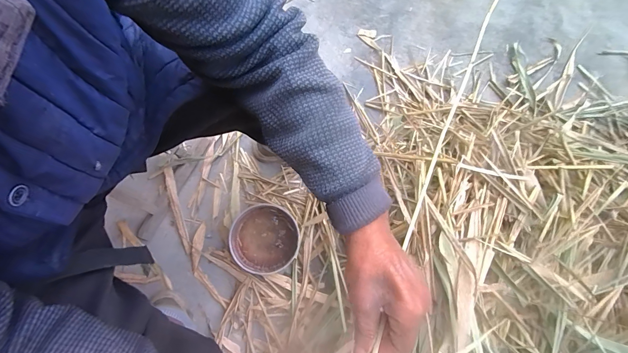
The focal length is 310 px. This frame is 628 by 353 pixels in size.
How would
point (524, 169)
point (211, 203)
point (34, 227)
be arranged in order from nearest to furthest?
point (34, 227) → point (524, 169) → point (211, 203)

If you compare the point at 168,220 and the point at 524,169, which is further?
the point at 168,220

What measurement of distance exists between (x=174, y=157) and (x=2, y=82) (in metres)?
0.700

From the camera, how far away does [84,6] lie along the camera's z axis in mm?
177

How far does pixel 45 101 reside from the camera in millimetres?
190

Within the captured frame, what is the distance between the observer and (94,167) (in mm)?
255

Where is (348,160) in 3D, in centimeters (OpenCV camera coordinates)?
(3.3, -1.5, 29.8)

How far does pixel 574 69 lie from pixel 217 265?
115.7 cm

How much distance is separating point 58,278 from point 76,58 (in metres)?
0.281

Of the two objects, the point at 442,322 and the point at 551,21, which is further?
the point at 551,21

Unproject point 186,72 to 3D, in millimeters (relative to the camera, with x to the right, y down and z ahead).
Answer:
(-157, -128, 385)

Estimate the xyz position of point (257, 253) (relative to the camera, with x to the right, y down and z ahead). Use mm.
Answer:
(-141, 193, 785)

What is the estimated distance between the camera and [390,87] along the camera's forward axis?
0.909 meters

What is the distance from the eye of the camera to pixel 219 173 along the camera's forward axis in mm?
844

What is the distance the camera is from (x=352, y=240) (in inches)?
11.89

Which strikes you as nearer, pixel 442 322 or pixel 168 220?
pixel 442 322

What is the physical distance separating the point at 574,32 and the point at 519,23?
6.77 inches

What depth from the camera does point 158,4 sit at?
8.53 inches

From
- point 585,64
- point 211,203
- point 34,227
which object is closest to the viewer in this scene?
point 34,227

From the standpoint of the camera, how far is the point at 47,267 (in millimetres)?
328

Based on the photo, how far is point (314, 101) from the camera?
0.301 metres

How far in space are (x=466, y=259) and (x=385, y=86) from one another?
551 millimetres

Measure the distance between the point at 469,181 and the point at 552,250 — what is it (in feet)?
0.612
